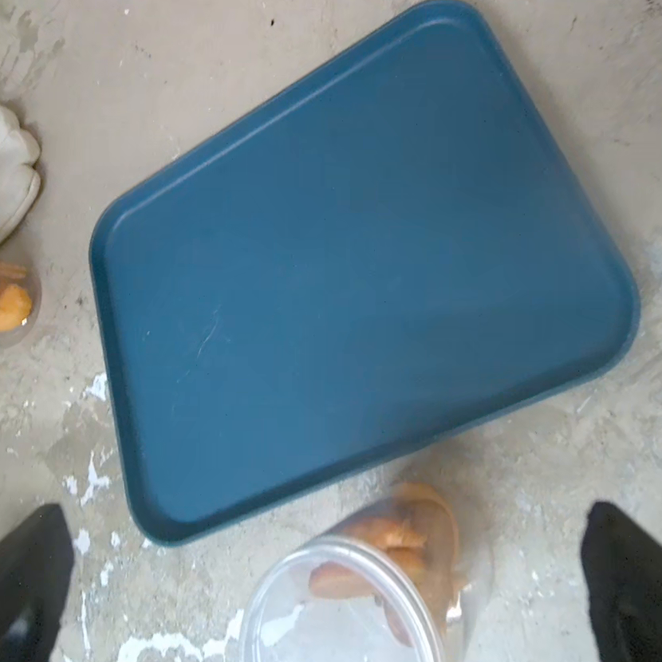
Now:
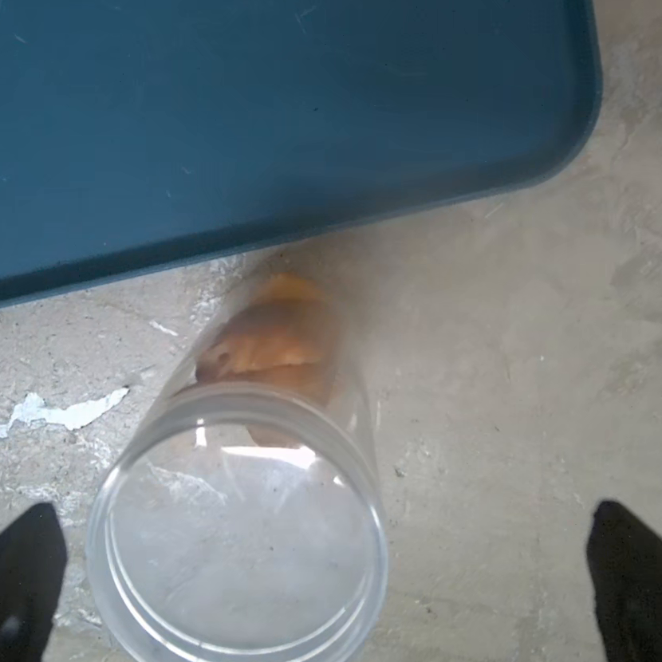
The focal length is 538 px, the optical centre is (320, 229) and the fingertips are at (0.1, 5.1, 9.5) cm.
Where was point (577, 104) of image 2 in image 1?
[624, 303]
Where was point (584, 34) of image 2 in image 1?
[605, 248]
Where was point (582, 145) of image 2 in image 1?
[635, 335]
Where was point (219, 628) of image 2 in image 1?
out of view
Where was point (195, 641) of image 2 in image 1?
out of view
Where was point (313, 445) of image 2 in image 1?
[374, 589]
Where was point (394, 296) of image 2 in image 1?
[512, 497]
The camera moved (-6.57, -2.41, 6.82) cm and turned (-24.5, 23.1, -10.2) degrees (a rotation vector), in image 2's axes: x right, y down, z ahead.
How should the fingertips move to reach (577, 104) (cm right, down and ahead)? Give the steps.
Match in image 1: (624, 303)
Lens distortion: small
With the camera's turn undone = (624, 303) rotated by (24.5, -23.1, 10.2) degrees = (385, 101)
Shift in x = 385 − 577 = -192 px
Pixels from centre = 385 − 320 = 65 px
Depth = (focal length × move right − pixels from centre × move ahead) ÷ shift = (538 × (-6.57) − 65 × 6.82) ÷ (-192) = (-3534.66 − 443.3) ÷ (-192) = -3977.96 ÷ (-192) = 20.7 cm
Right of the camera ≈ 9.9 cm
Down from the camera ≈ -4.5 cm
Offset = (right, down, depth) − fingertips = (9.9, -4.5, 20.7) − (0.1, 5.1, 9.5) = (9.8, -9.6, 11.2) cm
Between the fingers? no
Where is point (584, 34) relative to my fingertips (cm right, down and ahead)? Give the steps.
Match in image 1: (605, 248)
Lens distortion: small
With the camera's turn undone = (605, 248) rotated by (24.5, -23.1, 10.2) degrees = (385, 47)
Shift in x = 385 − 584 = -199 px
Pixels from centre = 385 − 320 = 65 px
Depth = (focal length × move right − pixels from centre × move ahead) ÷ shift = (538 × (-6.57) − 65 × 6.82) ÷ (-199) = (-3534.66 − 443.3) ÷ (-199) = -3977.96 ÷ (-199) = 20.0 cm
Right of the camera ≈ 9.7 cm
Down from the camera ≈ -6.7 cm
Offset = (right, down, depth) − fingertips = (9.7, -6.7, 20.0) − (0.1, 5.1, 9.5) = (9.6, -11.8, 10.5) cm
Between the fingers? no
